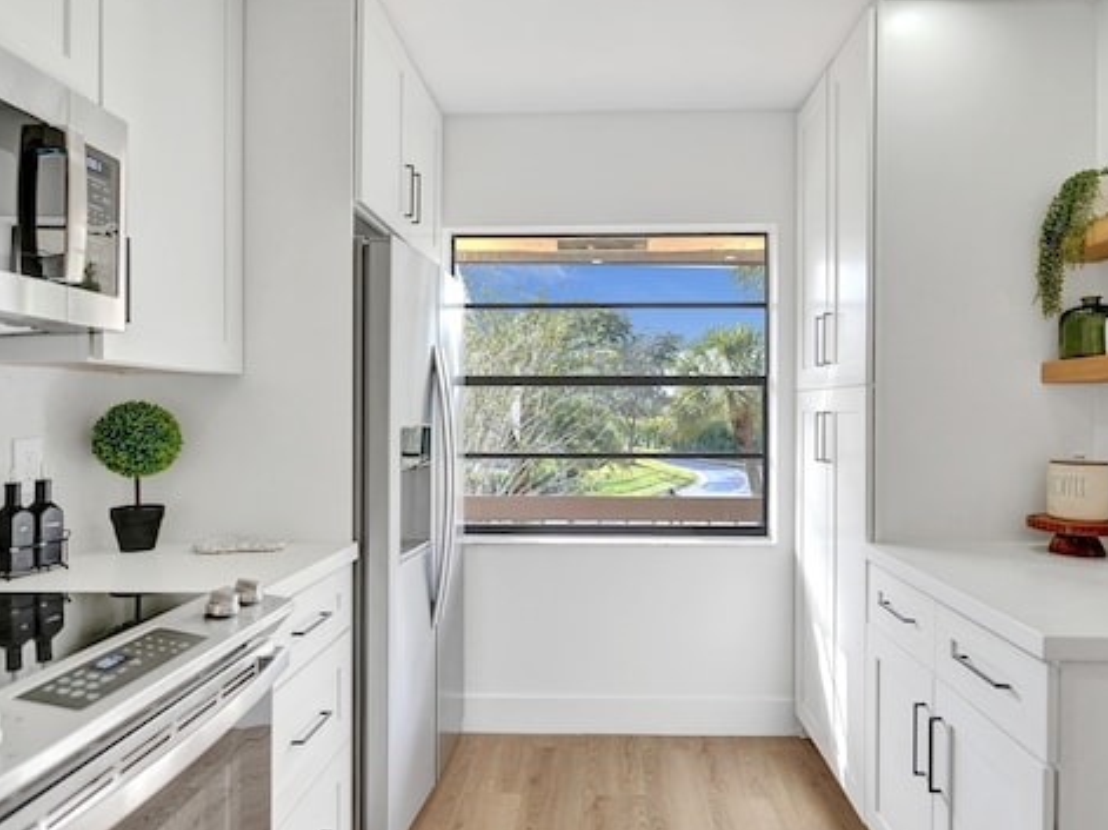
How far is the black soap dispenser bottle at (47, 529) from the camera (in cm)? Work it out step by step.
Opposite edges: (44, 477), (53, 567)
Real span ≈ 20.1 cm
Apparent span = √((53 − 44)² + (567 − 477)²) = 90 px
Focal length ≈ 800 px
Depth = focal length × real span ÷ apparent span = 800 × 20.1 ÷ 90 = 178.7 cm
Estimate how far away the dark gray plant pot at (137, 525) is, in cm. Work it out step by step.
Opposite edges: (109, 515), (164, 515)
Real span ≈ 14.2 cm
Apparent span = 164 − 109 = 55 px
Depth = focal length × real span ÷ apparent span = 800 × 14.2 ÷ 55 = 206.5 cm
